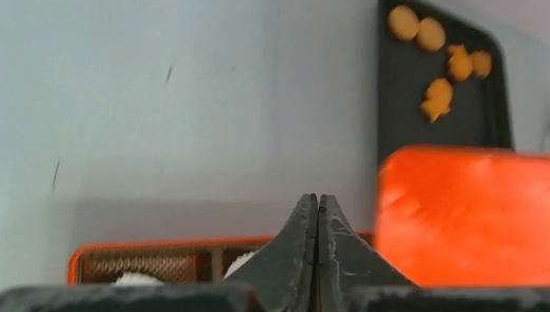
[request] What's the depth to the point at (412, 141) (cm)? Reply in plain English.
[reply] I'd say 57.0 centimetres.
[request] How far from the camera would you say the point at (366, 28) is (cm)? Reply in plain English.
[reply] I'd say 59.0 centimetres.
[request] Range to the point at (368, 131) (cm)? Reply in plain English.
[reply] It's 54.4 centimetres away.
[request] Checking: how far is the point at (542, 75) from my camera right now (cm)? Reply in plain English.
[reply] That's 74.1 centimetres.
